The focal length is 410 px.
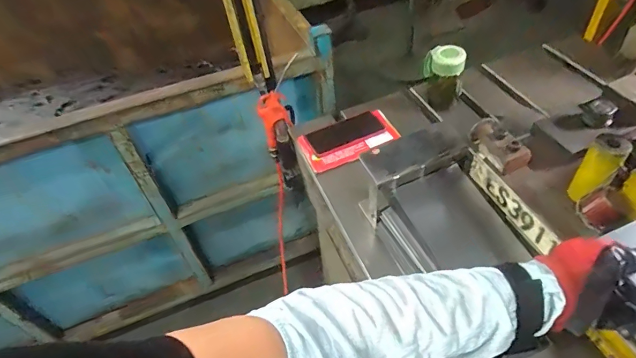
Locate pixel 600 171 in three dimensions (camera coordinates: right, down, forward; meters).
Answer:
(0.354, -0.009, 0.510)

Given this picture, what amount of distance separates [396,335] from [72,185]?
112.5cm

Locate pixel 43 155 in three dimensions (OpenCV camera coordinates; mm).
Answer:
(-694, -58, 1055)

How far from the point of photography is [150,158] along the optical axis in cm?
122.4

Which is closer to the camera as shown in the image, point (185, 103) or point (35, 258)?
point (185, 103)

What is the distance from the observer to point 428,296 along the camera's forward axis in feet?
1.073

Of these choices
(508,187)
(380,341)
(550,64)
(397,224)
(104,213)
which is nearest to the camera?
(380,341)

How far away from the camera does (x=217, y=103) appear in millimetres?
1133

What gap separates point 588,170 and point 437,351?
1.137 ft

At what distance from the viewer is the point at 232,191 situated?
4.569ft

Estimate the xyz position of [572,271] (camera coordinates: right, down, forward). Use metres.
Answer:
(0.225, 0.082, 0.358)

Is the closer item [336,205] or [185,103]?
[336,205]

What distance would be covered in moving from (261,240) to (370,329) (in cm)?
133.1

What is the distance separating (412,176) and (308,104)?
69.7cm

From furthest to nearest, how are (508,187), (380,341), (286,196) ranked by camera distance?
(286,196), (508,187), (380,341)

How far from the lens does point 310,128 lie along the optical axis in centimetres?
94.3

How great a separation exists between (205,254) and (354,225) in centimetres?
85.2

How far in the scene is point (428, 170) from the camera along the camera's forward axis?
659 millimetres

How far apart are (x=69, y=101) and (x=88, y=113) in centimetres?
94.1

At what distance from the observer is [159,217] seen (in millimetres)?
1325

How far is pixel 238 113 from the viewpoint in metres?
1.192

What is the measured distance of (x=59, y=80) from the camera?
73.63 inches

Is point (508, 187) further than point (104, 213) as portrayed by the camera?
No
